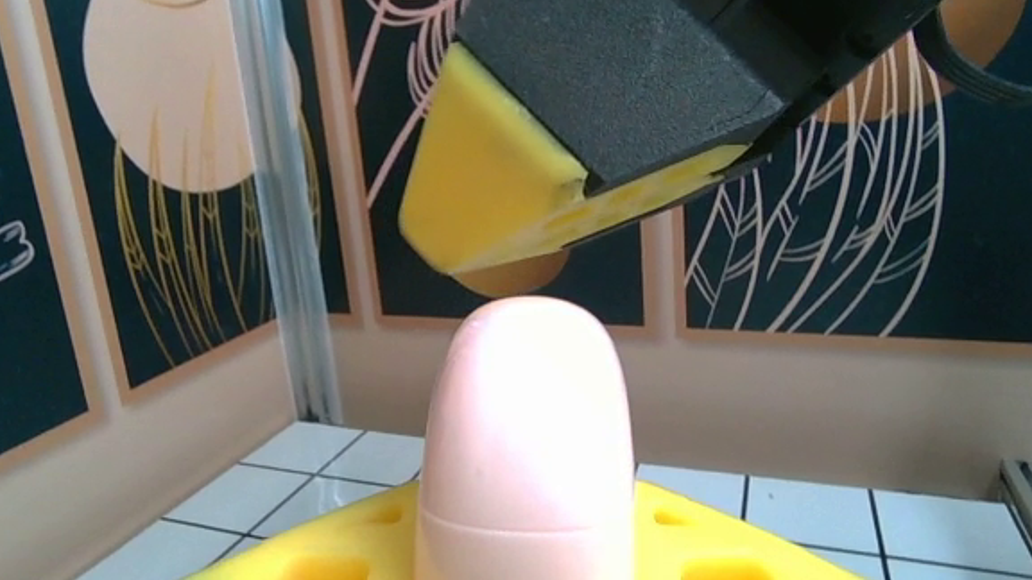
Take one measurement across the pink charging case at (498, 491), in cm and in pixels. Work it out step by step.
Physical size ~ 1.9 cm
Edge pixels: (419, 489), (632, 496)
Size in the image = sqrt((632 - 419)**2 + (496 - 489)**2) = 213 px
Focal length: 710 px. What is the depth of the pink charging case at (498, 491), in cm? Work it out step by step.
Distance = focal length * physical size / size in the image = 710 * 1.9 / 213 = 6.3 cm
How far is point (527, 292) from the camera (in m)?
0.758
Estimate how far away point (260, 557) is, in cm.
6.8
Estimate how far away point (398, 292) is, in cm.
81.7
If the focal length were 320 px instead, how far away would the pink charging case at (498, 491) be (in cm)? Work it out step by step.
Distance = focal length * physical size / size in the image = 320 * 1.9 / 213 = 2.9 cm
